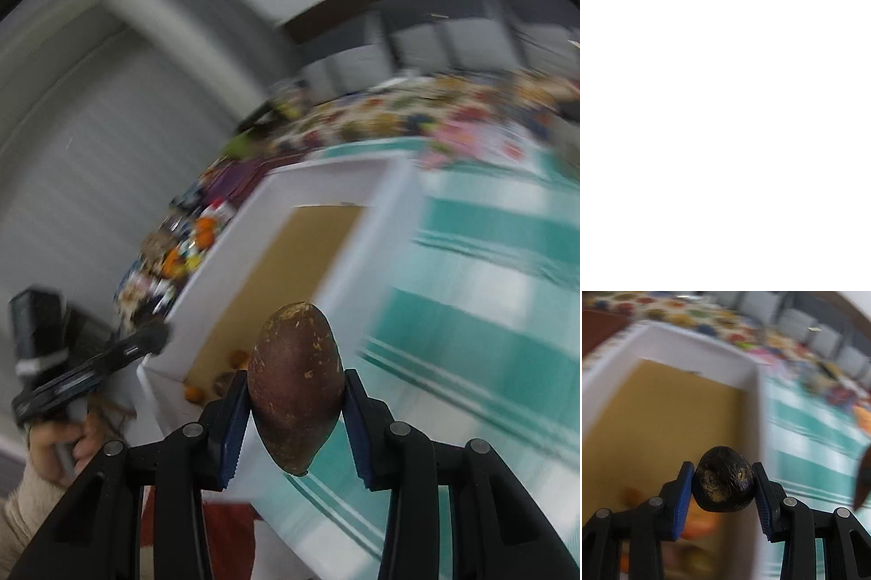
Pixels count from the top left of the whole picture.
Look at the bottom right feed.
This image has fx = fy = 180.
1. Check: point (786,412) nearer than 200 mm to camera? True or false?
false
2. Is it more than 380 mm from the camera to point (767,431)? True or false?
false
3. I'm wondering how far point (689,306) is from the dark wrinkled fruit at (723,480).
1161 mm
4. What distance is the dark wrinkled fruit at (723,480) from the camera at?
106 mm
